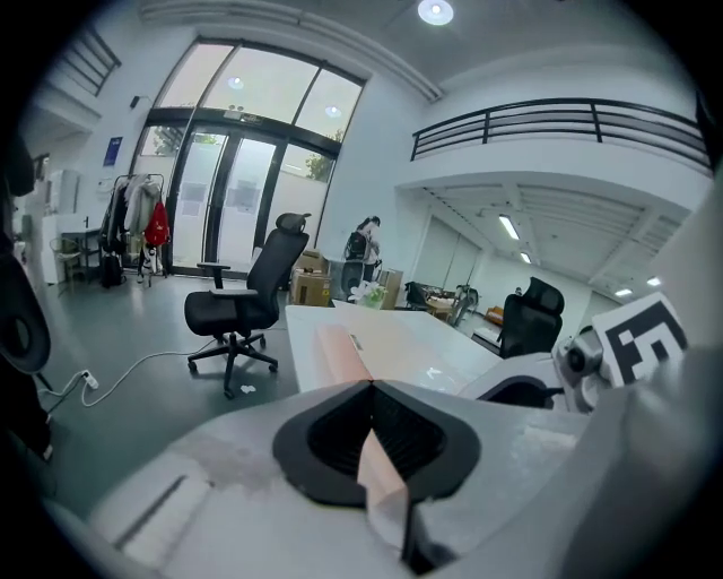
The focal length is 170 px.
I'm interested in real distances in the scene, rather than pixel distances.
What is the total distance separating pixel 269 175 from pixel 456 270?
501.6 centimetres

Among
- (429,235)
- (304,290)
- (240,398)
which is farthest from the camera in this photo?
(429,235)

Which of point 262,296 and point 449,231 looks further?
point 449,231

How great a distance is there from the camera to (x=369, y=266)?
218.2 cm

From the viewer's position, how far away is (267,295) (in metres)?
0.95

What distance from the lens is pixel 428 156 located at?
219.7cm

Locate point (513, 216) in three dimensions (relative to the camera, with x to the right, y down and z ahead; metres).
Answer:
(2.850, -1.508, 2.520)

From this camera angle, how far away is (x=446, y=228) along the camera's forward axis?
3.88 meters

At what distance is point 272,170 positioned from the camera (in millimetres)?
2083

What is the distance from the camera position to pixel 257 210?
221.5 cm

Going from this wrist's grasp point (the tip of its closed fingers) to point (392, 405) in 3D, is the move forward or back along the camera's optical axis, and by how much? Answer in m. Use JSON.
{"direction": "back", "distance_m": 0.029}

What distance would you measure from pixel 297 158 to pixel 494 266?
586.6cm

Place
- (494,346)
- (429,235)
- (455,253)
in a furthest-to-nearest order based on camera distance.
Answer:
(455,253) → (429,235) → (494,346)

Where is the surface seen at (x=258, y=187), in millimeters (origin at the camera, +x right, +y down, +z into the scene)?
(-1647, -1632, 2084)

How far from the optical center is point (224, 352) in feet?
3.07

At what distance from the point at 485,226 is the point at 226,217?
5.52 metres

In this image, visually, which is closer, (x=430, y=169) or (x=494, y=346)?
(x=494, y=346)

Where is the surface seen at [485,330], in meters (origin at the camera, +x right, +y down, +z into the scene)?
(1.419, 0.438, 1.773)

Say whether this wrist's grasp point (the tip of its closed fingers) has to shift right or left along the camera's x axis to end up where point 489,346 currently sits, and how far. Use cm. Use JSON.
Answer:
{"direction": "right", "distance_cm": 126.9}

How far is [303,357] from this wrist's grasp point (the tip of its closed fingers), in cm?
25.9

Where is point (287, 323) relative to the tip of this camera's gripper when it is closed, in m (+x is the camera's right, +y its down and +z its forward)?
(-0.216, 0.025, 0.312)

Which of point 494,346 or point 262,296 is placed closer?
point 262,296

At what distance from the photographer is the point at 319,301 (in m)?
2.21

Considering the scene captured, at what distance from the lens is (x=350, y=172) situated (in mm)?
2464

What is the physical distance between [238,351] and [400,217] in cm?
327.1

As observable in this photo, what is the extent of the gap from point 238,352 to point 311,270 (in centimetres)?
153.1

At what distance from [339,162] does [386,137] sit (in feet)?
3.46
